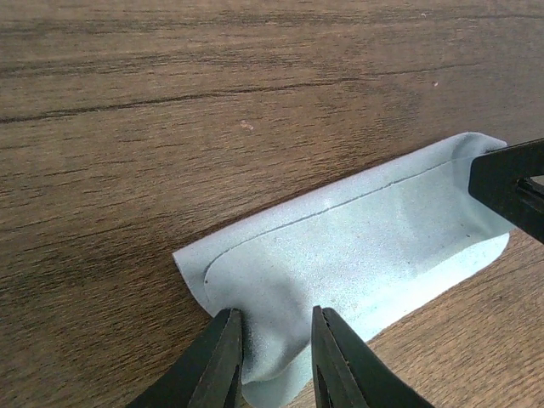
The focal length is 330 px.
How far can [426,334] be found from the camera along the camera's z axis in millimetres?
126

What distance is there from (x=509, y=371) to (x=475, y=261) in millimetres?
54

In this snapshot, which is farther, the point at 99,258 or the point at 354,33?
the point at 354,33

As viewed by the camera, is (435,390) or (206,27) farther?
(435,390)

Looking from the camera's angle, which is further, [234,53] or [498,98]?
[498,98]

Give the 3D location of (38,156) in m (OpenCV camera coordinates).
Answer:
(-0.059, -0.013, 0.082)

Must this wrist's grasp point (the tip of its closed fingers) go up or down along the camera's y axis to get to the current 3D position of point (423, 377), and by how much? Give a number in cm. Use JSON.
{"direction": "down", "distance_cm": 3.0}

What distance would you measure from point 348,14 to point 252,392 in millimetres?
131

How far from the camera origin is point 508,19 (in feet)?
0.502

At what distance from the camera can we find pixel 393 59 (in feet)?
0.414

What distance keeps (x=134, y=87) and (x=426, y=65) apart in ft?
0.362

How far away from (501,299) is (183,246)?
136mm

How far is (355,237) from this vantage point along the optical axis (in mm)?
113

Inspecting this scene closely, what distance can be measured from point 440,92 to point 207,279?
117 millimetres

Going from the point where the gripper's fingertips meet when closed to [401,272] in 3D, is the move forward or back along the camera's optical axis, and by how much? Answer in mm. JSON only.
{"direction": "forward", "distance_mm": 24}

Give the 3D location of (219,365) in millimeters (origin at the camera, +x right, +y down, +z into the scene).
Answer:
(-11, 31, 65)

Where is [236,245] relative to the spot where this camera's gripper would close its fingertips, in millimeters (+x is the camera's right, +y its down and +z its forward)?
(-12, -23, 3)

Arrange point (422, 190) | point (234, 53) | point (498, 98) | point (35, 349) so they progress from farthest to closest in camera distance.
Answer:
1. point (498, 98)
2. point (422, 190)
3. point (234, 53)
4. point (35, 349)

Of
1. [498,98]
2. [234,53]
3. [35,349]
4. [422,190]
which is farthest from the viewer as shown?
[498,98]

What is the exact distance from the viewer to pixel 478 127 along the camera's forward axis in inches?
5.59

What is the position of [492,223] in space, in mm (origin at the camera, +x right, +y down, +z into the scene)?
(87, 6, 132)

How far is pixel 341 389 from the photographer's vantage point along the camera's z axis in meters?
0.062

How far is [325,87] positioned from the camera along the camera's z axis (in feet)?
0.375

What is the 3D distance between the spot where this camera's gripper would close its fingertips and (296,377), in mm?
21

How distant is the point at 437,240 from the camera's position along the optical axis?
126mm

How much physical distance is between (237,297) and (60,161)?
5.9 cm

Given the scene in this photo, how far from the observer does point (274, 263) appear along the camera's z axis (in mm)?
102
